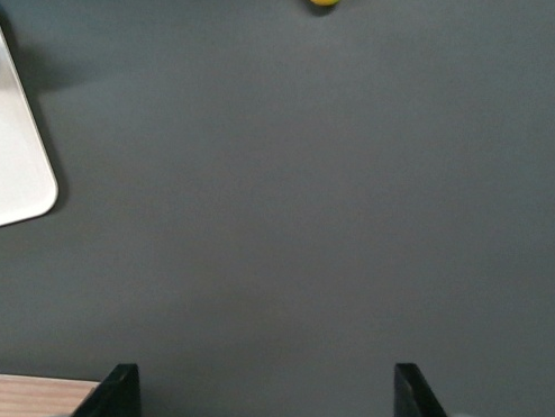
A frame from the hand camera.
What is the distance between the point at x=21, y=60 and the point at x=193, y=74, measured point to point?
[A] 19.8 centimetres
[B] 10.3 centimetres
[A] 19.8 centimetres
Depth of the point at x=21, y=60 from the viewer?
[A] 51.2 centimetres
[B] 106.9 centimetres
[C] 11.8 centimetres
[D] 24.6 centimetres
[A] 51.2 centimetres
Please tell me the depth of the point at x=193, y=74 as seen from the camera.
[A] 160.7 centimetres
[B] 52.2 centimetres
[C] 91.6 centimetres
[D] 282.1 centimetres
[B] 52.2 centimetres
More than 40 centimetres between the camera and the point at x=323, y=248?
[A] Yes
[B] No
[A] Yes
